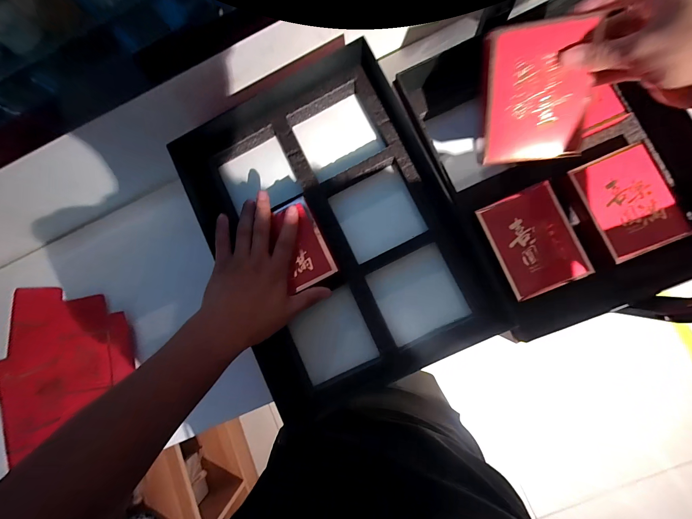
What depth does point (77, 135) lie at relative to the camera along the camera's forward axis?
349 millimetres

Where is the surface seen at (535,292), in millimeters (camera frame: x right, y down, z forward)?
(222, 38, 352)

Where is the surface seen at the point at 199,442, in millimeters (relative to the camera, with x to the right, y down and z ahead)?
(-547, 682, 1121)

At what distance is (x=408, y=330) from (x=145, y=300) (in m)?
0.41

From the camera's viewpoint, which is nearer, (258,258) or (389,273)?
(258,258)

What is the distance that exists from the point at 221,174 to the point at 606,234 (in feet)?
1.55

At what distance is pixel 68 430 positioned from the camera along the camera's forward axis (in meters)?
0.21

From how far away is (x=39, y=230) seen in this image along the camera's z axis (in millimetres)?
460

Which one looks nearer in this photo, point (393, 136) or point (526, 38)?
point (526, 38)

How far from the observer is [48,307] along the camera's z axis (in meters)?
0.48

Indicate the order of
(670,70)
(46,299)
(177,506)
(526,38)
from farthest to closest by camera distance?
1. (177,506)
2. (46,299)
3. (526,38)
4. (670,70)

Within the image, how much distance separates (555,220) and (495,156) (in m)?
0.11

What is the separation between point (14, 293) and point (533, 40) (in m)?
0.80

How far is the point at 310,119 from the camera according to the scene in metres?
0.39

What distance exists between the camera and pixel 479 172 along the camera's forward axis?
42.3cm

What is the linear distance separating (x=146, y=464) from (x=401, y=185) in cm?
36.1

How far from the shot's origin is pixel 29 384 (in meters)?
0.47

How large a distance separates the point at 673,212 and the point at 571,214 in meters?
0.10

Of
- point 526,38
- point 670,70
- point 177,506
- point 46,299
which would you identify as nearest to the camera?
point 670,70

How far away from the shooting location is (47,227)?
45.7 cm

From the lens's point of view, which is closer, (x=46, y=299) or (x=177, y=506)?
(x=46, y=299)

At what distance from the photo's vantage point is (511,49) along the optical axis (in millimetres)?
277

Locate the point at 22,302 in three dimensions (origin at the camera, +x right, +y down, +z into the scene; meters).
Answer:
(-0.543, 0.072, 0.504)
